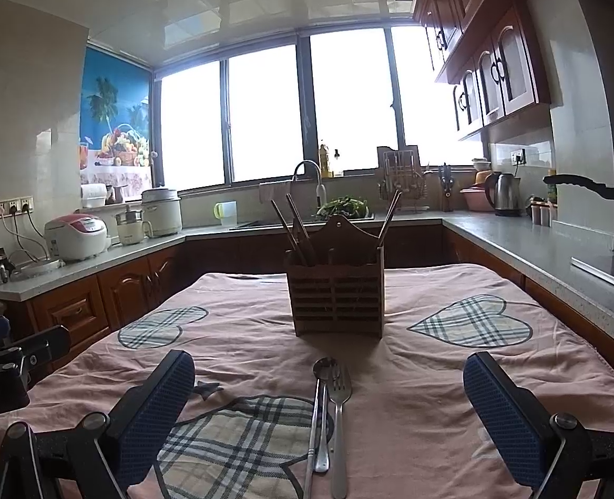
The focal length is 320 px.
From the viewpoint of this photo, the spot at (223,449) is 26.3 centimetres away.
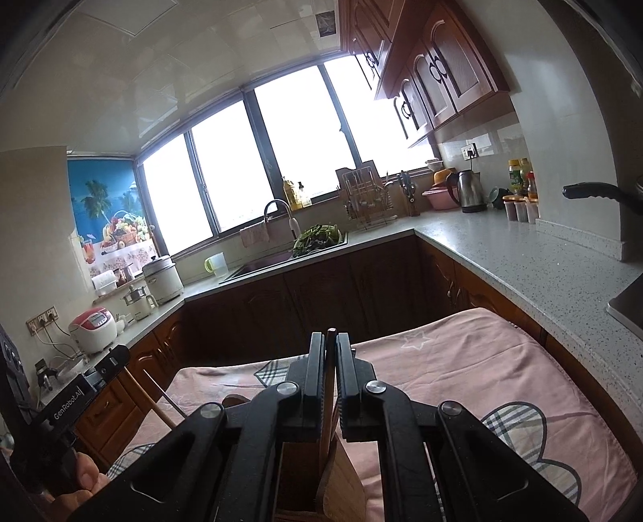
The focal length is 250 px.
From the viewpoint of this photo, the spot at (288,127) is 175.4 centimetres away.
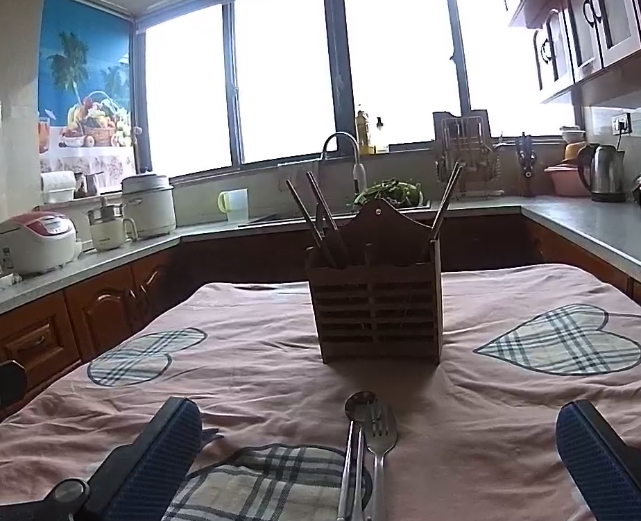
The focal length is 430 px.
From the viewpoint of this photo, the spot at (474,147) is 181.5 centimetres away.
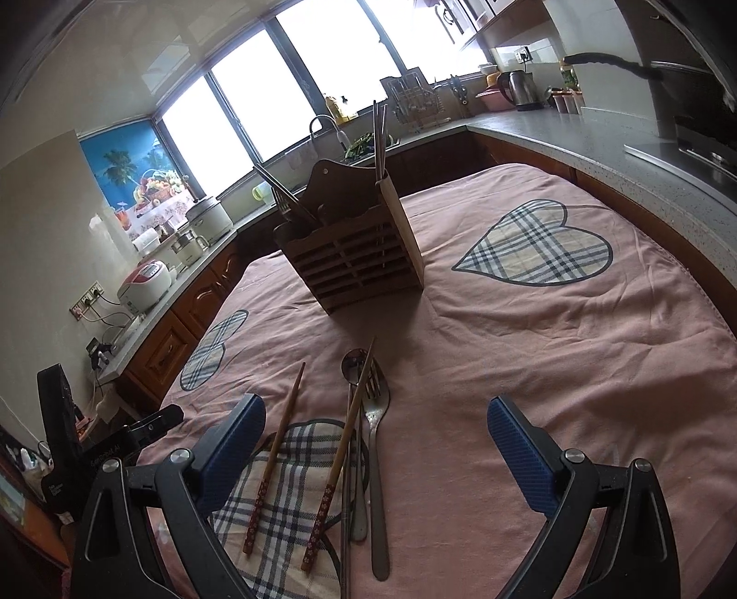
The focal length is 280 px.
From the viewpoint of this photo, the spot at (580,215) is 29.4 centimetres away.
